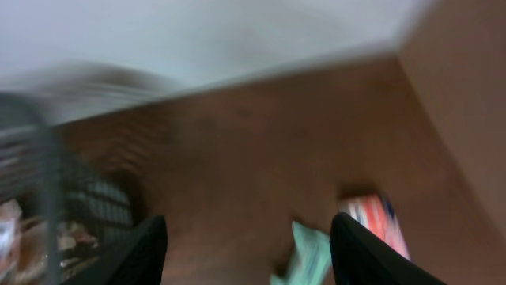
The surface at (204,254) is 0.0 centimetres above the table.
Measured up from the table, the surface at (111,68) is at 12.8 centimetres.
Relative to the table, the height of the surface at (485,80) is 13.7 centimetres.
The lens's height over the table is 49.6 centimetres.
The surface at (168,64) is 10.6 centimetres above the table.
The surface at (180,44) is 14.9 centimetres above the table.
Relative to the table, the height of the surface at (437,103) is 3.4 centimetres.
